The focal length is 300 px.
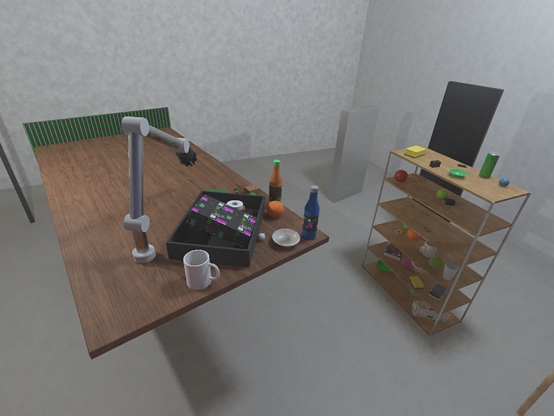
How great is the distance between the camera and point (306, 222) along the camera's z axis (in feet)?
3.987

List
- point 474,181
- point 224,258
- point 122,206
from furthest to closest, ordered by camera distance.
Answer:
point 474,181, point 122,206, point 224,258

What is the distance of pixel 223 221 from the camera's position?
1.129 m

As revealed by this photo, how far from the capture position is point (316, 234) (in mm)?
1261

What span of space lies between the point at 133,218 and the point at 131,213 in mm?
15

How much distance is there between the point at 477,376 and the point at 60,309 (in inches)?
98.61

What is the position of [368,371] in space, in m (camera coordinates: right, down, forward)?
(0.499, 0.897, 1.670)

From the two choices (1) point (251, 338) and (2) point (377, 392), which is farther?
(1) point (251, 338)

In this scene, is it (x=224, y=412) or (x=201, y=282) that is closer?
(x=201, y=282)

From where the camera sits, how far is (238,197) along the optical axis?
1.413 meters

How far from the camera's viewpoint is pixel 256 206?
1.428 m

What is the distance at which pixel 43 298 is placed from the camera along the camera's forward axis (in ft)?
6.573

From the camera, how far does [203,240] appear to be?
121.6 cm

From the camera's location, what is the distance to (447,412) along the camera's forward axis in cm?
151.1

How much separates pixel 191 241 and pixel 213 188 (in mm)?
454

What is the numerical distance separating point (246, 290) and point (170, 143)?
130.7 cm

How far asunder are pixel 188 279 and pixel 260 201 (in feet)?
1.772

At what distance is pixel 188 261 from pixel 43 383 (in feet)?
4.125

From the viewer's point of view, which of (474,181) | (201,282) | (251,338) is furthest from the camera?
(251,338)

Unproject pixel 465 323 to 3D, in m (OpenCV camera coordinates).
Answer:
(1.218, 0.747, 1.975)

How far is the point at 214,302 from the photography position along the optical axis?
2.034 meters

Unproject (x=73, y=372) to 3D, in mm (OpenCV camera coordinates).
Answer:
(-1070, 863, 1599)
